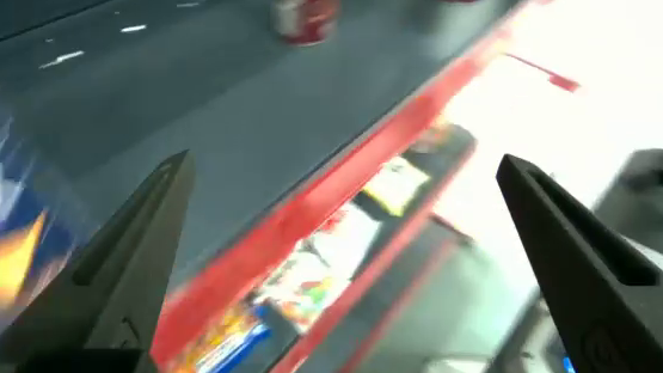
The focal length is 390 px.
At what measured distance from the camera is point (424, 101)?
403 millimetres

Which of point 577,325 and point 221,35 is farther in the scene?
point 221,35

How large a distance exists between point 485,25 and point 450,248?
0.958 meters

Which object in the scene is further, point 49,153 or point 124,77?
point 124,77

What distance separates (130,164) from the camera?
311 millimetres

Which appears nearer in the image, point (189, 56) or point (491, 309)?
point (189, 56)

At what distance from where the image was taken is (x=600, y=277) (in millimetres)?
81

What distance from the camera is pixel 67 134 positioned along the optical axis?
0.327 m

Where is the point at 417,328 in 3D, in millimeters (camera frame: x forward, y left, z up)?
(1149, -249, -412)

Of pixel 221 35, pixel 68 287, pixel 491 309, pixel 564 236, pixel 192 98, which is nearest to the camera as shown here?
pixel 68 287

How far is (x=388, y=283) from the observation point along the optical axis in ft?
3.691

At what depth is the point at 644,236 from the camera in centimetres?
49.3

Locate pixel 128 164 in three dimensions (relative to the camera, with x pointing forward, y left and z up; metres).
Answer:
(0.311, 0.165, 0.018)

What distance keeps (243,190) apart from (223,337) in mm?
377

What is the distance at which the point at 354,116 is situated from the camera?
1.200 feet

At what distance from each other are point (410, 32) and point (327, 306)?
442 millimetres

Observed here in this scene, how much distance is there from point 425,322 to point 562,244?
1.163m

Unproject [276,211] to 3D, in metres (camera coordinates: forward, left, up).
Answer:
(0.299, 0.042, -0.019)

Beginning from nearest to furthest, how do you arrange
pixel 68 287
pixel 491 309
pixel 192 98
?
1. pixel 68 287
2. pixel 192 98
3. pixel 491 309

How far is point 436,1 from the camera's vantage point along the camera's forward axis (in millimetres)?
498

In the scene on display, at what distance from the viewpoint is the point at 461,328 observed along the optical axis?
118.7 cm

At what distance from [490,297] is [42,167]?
1.255 m

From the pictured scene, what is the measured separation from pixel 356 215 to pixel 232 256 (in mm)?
487
